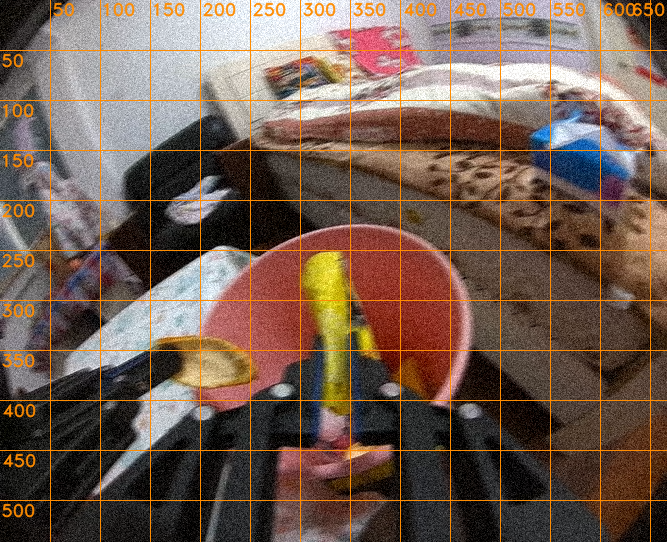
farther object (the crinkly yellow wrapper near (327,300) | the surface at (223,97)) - the surface at (223,97)
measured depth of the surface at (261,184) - 119 cm
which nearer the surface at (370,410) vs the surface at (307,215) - the surface at (370,410)
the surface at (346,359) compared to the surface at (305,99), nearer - the surface at (346,359)
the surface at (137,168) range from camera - 123 cm
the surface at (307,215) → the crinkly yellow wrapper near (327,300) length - 105 cm
